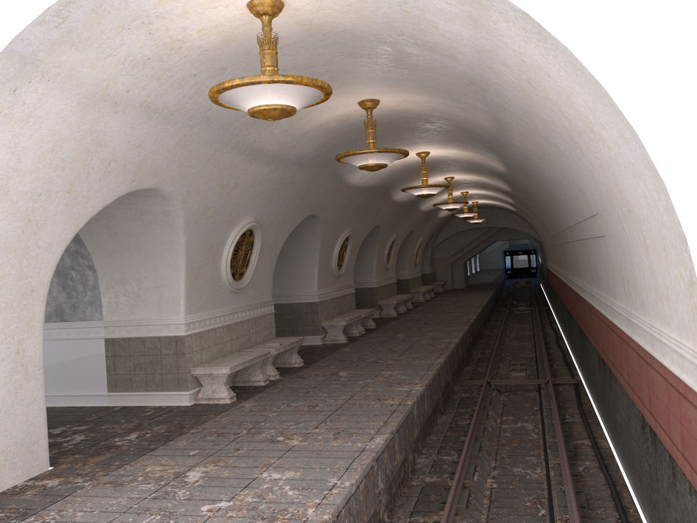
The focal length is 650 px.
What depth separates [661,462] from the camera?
5719mm

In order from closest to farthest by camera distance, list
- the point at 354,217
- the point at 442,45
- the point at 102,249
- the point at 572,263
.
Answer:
the point at 442,45 → the point at 102,249 → the point at 572,263 → the point at 354,217

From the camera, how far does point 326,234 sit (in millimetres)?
14807

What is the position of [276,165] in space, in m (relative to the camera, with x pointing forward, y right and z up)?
(10.04, -1.10, 1.48)

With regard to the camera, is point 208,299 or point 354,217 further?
point 354,217

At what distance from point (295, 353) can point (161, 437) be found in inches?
185

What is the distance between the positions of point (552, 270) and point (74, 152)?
2019 centimetres

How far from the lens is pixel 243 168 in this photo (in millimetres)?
9220

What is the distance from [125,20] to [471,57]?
2851 millimetres

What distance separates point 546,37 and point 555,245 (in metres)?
15.5

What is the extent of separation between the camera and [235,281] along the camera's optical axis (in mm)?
10550

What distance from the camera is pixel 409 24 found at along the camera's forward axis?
17.9 feet

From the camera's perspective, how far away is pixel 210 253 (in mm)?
9685

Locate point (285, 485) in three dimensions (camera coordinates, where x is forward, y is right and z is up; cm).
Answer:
(555, -53, -189)

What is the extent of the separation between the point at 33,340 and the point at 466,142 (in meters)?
7.91

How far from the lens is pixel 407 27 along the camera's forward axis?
556 cm

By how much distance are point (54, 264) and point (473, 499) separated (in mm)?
5307

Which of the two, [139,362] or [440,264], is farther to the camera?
[440,264]

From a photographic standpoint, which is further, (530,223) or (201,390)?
(530,223)

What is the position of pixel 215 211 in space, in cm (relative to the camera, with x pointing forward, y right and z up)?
(932, -189, 72)

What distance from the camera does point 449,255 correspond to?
33.5m

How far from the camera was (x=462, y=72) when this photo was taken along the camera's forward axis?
6.42 m

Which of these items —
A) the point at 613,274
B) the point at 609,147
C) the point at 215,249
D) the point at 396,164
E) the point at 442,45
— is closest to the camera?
the point at 609,147
